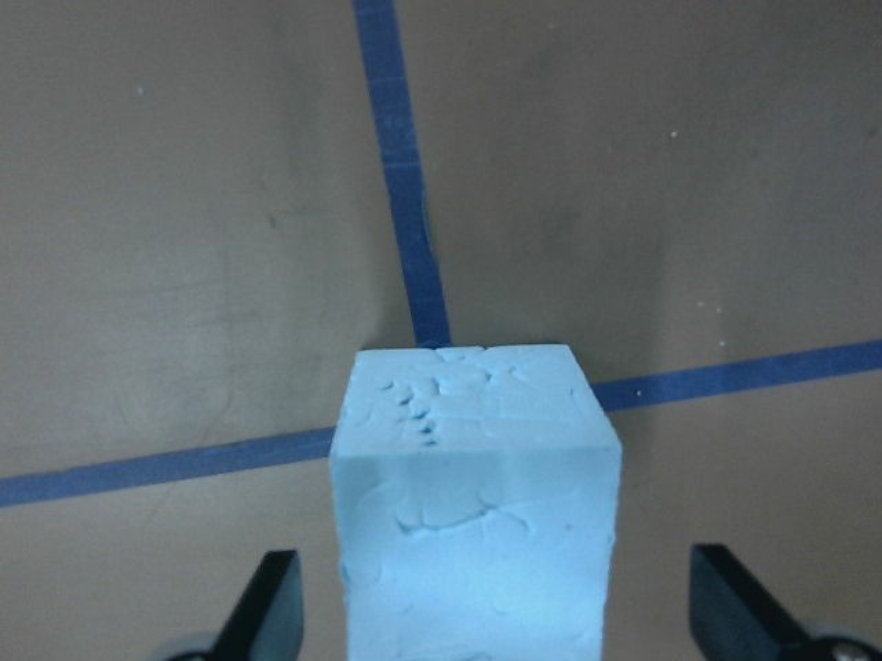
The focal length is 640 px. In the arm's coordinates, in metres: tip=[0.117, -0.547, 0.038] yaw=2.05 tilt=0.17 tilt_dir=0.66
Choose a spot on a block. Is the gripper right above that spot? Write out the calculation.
Block: pixel (476, 511)
Going straight down, the gripper lands at: (490, 561)
Gap right in the image: about -0.005 m
Gap up in the image: about 0.026 m
Image right, in the arm's axes = (cos(yaw), sin(yaw)) = (cos(2.05), sin(2.05)) = (-0.461, 0.887)
Image up, in the arm's axes = (-sin(yaw), cos(yaw)) = (-0.887, -0.461)
Move = gap right * image right + gap up * image up = -0.005 * (-0.461, 0.887) + 0.026 * (-0.887, -0.461) = (-0.021, -0.016) m
New position = tip + move = (0.117, -0.547) + (-0.021, -0.016) = (0.096, -0.563) m
Distance to move = sqrt((-0.021)^2 + (-0.016)^2) = 0.026 m
Lined up (within 0.02 m)? 0.026 >= 0.02, so no
